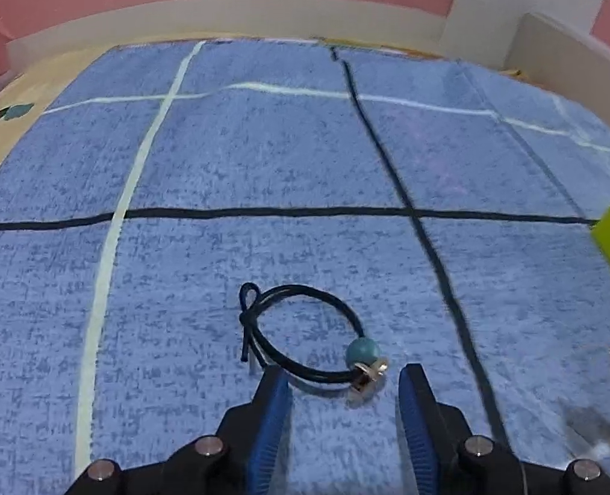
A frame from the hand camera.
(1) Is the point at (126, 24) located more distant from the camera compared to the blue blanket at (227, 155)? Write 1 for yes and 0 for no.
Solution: 1
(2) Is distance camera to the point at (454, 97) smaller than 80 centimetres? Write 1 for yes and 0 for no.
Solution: 1
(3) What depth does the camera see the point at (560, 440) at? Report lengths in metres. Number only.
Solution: 0.115
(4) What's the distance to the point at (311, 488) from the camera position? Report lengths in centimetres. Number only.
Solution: 10.3
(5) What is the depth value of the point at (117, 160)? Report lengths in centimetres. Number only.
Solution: 21.5
